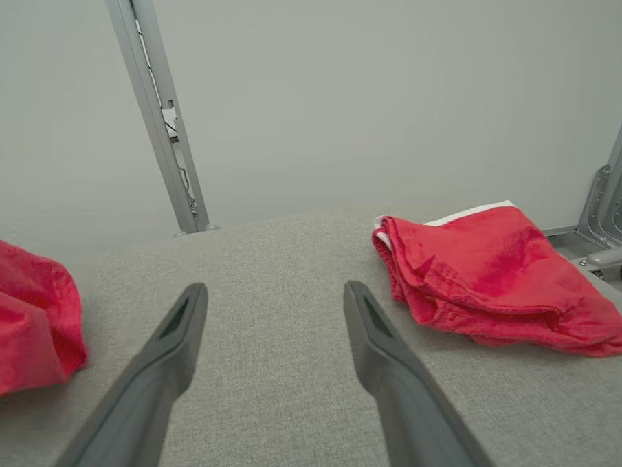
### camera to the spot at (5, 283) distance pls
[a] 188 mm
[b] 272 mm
a

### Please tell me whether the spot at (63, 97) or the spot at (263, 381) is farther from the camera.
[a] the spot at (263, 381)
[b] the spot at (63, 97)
b

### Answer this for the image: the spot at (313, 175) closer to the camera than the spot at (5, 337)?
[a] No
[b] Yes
a

